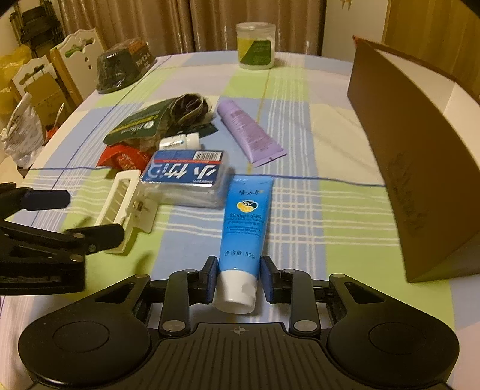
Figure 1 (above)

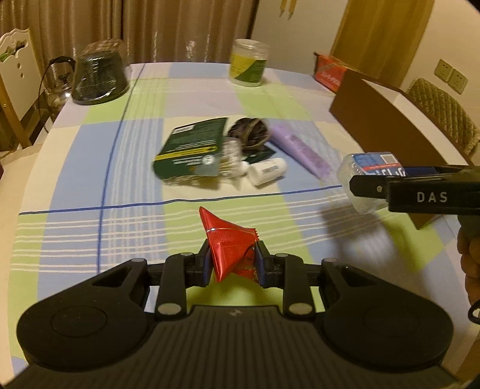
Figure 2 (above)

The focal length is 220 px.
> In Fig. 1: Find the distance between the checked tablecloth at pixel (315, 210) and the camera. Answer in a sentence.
The camera is 0.207 m from the checked tablecloth at pixel (315, 210).
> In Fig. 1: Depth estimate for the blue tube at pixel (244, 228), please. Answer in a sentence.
I'd say 0.169 m.
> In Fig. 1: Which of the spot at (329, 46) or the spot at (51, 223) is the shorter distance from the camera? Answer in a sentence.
The spot at (51, 223) is the nearer one.
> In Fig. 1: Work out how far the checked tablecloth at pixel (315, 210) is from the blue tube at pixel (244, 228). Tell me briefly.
About 0.079 m, straight-line.
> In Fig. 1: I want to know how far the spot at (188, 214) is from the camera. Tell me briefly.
Maybe 0.211 m.
